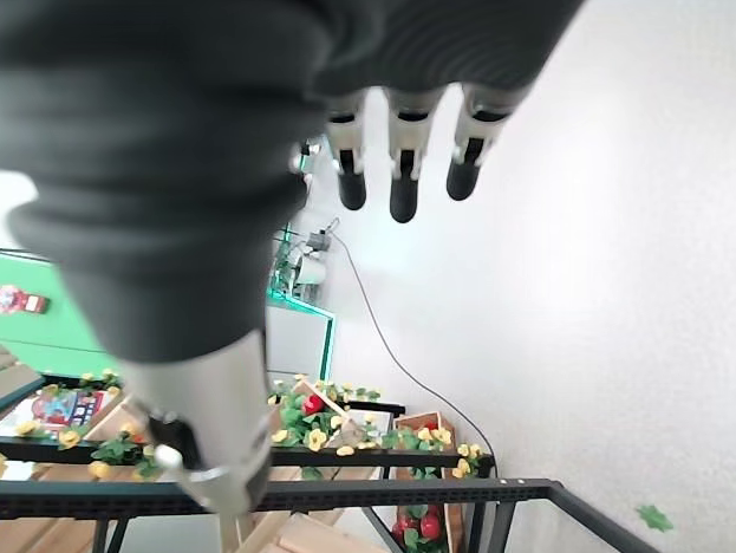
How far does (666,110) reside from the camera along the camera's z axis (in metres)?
0.732

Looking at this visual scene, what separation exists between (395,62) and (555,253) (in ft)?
2.960

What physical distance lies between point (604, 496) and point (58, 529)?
34.62 inches

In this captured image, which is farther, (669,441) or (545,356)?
(545,356)

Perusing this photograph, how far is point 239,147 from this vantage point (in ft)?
0.173

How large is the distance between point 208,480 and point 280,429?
87.5cm

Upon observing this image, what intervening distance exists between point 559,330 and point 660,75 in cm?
52.5

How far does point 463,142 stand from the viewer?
149mm

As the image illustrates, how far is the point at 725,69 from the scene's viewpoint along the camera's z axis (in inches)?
25.92

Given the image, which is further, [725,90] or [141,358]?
[725,90]

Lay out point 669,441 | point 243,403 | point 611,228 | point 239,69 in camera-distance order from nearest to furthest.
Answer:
point 239,69 < point 243,403 < point 669,441 < point 611,228

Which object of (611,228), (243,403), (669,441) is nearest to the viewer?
(243,403)

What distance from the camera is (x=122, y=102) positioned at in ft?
0.143

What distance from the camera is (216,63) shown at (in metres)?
0.045

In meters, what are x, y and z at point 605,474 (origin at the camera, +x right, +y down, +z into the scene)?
(0.426, 0.357, 0.673)

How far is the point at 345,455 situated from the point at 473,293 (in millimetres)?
578

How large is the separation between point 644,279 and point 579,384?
0.752 ft

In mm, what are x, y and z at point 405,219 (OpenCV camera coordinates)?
(20, -30, 198)

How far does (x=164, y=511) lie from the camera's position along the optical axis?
43.0cm

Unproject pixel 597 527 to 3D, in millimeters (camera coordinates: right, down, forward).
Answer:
(389, 427, 628)

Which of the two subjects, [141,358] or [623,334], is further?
[623,334]

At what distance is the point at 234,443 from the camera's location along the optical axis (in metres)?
0.078

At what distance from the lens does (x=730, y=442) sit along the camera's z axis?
0.542 m
